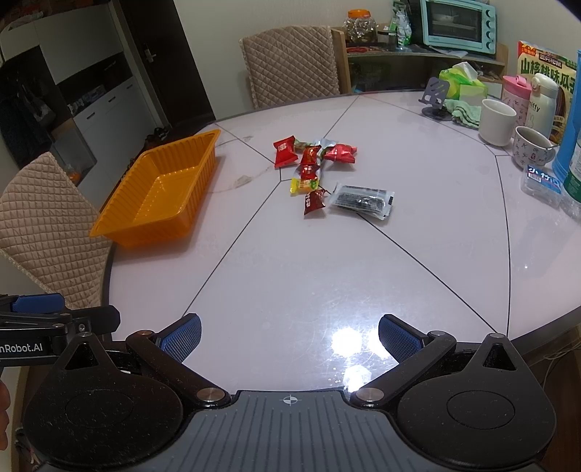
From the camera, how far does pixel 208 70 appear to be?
4.162ft

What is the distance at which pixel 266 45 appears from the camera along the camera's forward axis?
3.322 ft

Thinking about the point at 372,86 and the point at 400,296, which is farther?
the point at 372,86

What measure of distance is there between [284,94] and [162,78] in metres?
2.33

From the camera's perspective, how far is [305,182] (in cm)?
43.1

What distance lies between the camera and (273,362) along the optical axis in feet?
0.90

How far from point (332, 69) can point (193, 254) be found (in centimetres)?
117.0

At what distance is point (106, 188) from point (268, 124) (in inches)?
83.54

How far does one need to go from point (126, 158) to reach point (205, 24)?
5.772 feet

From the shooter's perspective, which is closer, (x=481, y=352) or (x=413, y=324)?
(x=481, y=352)

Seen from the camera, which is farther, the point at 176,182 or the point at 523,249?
the point at 176,182

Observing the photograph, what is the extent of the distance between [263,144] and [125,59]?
10.191ft

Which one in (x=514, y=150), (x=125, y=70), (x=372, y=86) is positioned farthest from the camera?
(x=125, y=70)

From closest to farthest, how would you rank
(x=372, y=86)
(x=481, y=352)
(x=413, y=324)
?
1. (x=481, y=352)
2. (x=413, y=324)
3. (x=372, y=86)

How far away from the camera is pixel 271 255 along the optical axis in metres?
0.37

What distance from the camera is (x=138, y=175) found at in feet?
1.73

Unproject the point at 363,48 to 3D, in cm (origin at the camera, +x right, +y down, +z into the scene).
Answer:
(32.9, -91.7, 94.2)

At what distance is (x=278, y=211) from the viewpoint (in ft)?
1.38

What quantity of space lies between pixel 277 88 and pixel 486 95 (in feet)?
3.18

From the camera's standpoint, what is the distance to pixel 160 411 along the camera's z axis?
4.7 centimetres

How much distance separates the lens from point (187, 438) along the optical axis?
0.135ft

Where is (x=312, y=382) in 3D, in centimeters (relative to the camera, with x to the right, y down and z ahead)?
(2.2, 13.3, 25.4)

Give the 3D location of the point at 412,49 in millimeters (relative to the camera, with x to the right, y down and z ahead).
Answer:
(560, -927, 901)
